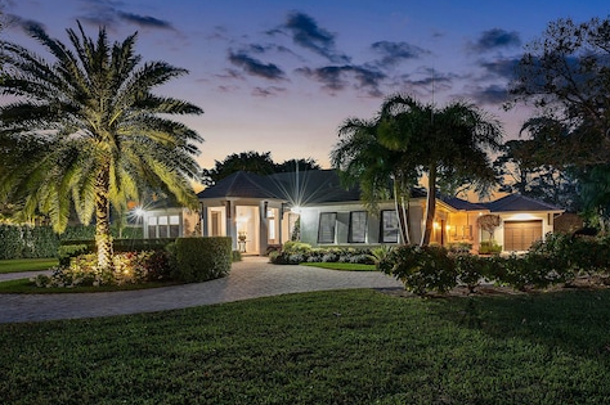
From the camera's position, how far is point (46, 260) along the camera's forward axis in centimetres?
2676

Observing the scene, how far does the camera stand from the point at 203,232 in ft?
80.6

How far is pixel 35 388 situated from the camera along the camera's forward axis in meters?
4.86

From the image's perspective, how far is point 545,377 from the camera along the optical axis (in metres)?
4.66

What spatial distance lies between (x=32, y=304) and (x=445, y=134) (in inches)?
511

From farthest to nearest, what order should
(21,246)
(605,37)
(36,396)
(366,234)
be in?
(21,246)
(366,234)
(605,37)
(36,396)

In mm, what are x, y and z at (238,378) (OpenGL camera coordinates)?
(-644, -1726, -4924)

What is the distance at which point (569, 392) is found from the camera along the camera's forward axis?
14.0ft

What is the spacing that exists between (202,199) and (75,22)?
11429 millimetres

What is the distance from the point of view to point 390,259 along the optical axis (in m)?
9.74

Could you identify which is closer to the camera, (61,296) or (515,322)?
(515,322)

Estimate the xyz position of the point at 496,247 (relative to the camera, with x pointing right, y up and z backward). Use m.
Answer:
(9.82, -2.30, -24.70)

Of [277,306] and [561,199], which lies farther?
[561,199]

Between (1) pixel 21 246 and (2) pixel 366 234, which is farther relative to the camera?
(1) pixel 21 246

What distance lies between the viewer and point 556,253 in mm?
10502

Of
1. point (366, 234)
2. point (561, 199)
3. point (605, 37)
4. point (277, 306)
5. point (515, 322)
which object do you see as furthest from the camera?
point (561, 199)

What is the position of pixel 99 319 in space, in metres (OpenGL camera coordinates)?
(-3.47, -1.97, -8.56)

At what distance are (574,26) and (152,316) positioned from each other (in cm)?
1681

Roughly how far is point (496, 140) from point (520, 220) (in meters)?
13.2

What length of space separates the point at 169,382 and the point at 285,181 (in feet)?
78.7

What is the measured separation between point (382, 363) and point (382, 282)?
8302 millimetres

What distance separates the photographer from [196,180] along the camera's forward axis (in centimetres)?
1556

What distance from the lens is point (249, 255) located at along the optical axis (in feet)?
83.8
